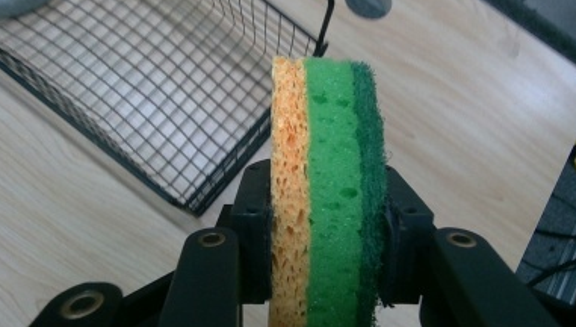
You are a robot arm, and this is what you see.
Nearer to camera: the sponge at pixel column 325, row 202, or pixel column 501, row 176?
The nearer one is the sponge at pixel column 325, row 202.

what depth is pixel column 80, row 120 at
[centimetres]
Somewhere near 26.3 centimetres.

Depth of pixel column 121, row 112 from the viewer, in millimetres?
Depth: 268 millimetres.

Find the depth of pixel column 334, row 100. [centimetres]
8.2 centimetres from the camera.

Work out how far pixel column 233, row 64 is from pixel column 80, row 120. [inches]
Somewhere around 5.2 inches.

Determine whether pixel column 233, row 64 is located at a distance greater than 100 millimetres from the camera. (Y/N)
Y.

